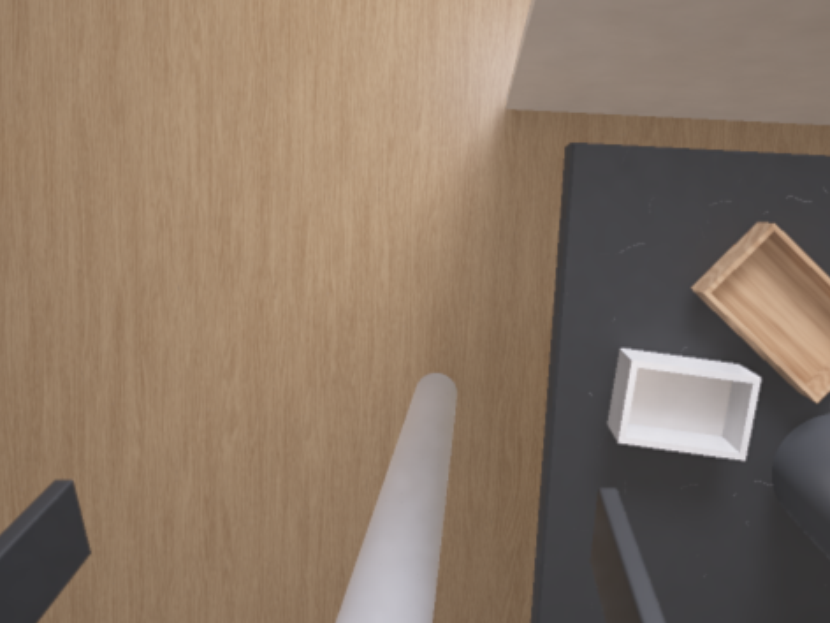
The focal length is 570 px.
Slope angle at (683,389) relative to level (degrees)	0°
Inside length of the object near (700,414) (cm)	6.6 cm
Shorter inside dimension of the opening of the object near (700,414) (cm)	4.2 cm
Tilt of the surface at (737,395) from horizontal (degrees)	88°
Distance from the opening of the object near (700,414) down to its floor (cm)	2.5 cm
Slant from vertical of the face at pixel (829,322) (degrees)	90°
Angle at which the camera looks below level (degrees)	78°
